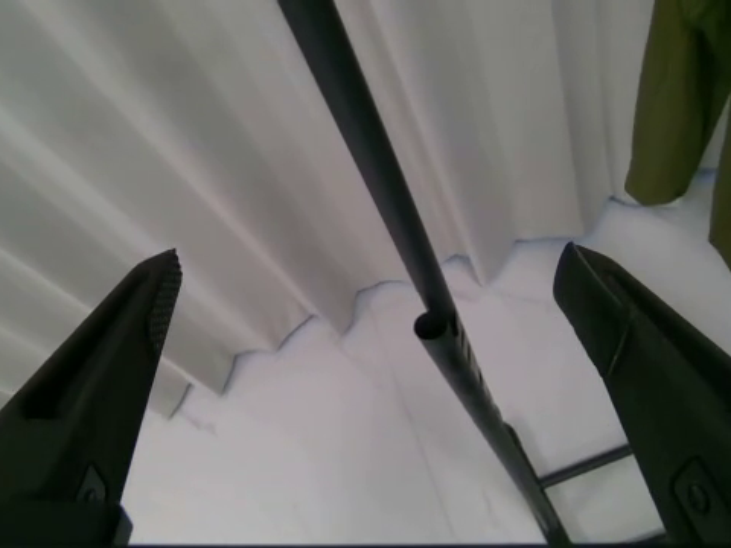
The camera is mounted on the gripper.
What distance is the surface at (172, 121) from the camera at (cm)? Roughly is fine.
Around 82 cm.
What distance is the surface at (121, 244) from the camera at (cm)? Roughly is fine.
Around 97 cm.
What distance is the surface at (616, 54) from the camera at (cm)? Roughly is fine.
Around 98 cm.
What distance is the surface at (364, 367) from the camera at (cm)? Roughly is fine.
Around 125 cm.
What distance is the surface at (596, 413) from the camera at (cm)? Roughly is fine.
Around 100 cm.
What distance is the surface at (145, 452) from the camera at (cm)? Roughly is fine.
Around 132 cm.
